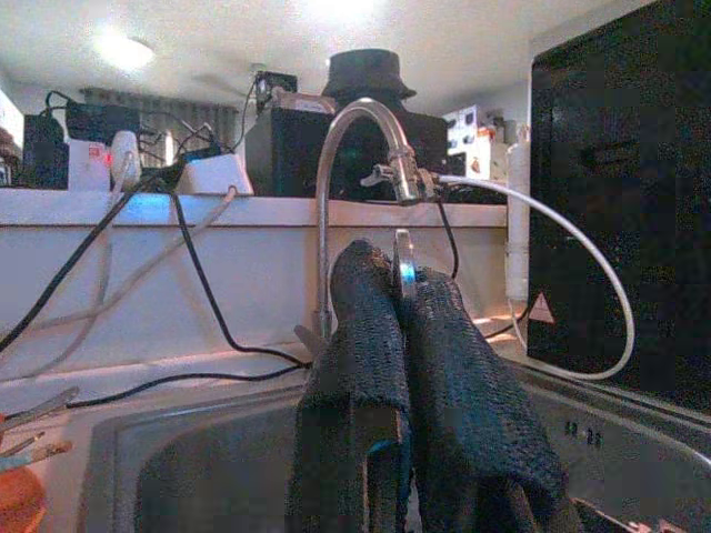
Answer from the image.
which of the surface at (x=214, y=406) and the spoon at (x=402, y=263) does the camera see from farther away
the surface at (x=214, y=406)
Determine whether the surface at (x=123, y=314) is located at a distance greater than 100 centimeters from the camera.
nope
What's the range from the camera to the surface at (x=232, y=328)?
The camera is 0.571 meters from the surface at (x=232, y=328).
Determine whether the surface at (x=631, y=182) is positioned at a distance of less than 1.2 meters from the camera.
yep
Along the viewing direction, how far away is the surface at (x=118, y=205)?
It's 0.459 meters away.
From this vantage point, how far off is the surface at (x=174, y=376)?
Roughly 0.535 meters from the viewpoint.
